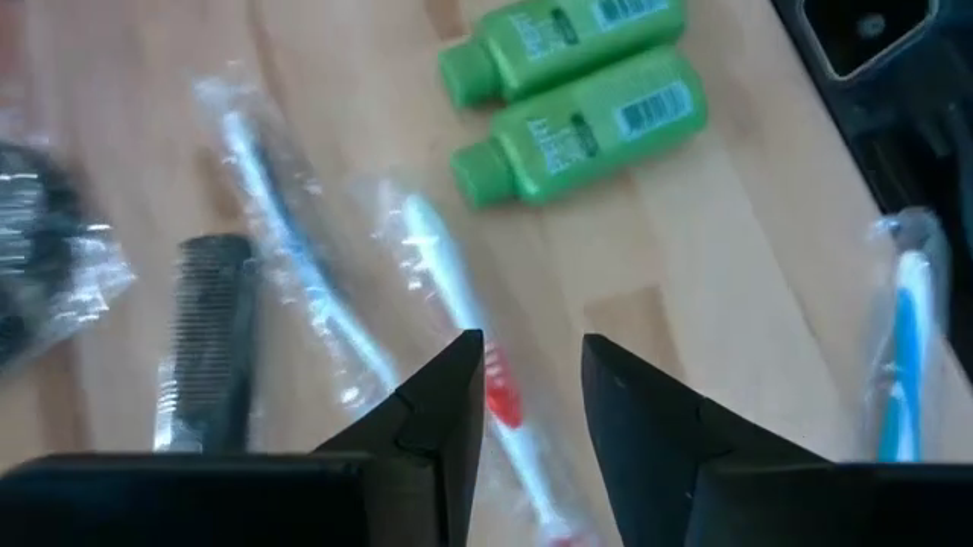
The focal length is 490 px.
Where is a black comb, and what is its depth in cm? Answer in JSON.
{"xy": [213, 342], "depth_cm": 18.9}
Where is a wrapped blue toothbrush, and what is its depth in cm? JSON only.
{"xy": [282, 228], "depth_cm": 20.1}
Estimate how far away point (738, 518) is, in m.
0.05
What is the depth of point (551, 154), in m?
0.19
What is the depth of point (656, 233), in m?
0.21
